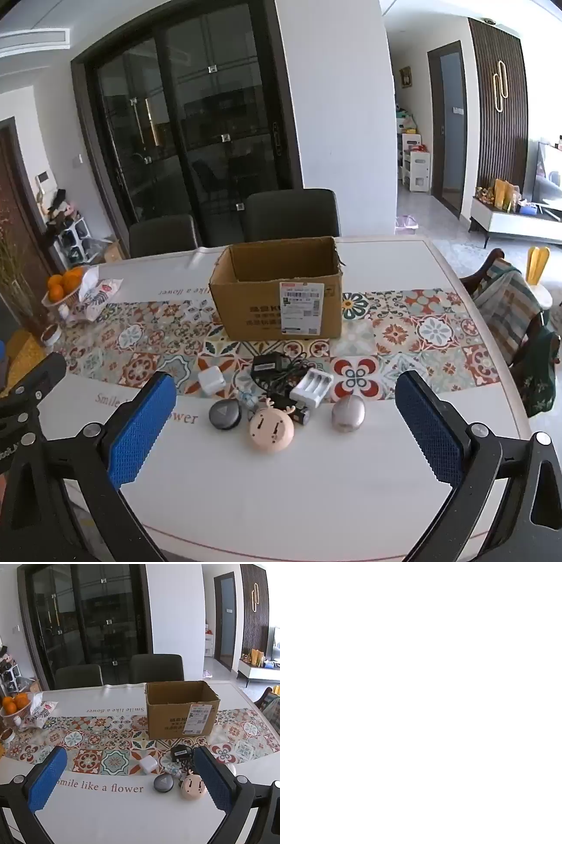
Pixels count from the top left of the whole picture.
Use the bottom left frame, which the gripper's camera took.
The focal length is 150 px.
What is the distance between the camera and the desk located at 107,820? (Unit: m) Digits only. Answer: 0.301
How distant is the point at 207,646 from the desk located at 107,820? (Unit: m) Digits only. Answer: 4.046
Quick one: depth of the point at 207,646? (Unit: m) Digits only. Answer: 3.452
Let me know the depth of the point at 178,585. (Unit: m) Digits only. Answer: 1.186
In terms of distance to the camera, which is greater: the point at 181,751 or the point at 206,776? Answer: point at 181,751
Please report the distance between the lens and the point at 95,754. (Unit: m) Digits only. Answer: 0.491
